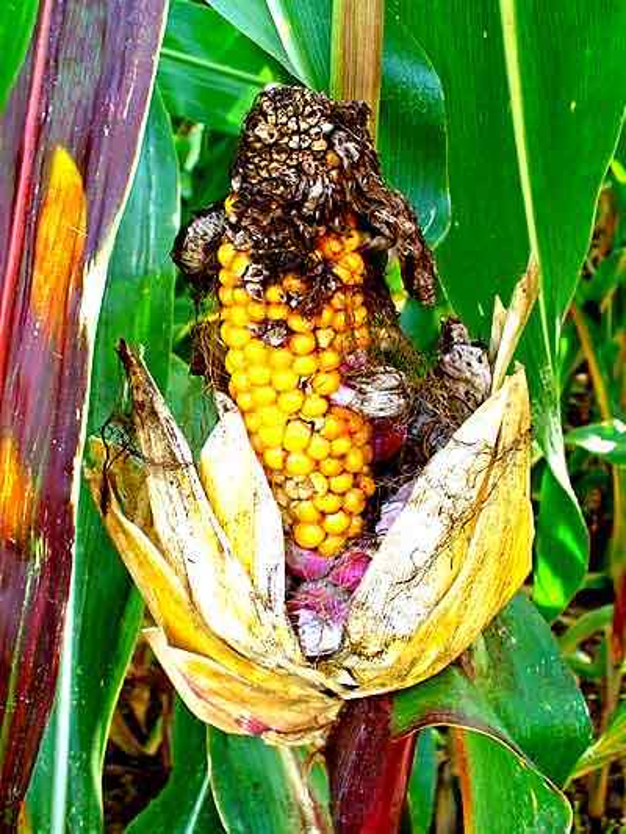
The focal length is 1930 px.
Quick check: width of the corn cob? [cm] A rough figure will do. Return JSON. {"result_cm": 4}
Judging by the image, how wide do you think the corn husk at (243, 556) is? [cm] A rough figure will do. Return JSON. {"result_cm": 12}
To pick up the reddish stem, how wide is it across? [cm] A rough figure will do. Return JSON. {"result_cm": 3}
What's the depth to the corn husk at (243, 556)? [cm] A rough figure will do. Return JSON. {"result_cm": 57}
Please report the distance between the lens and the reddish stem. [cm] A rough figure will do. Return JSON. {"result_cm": 63}
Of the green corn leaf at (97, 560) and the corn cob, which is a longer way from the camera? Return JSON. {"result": "green corn leaf"}
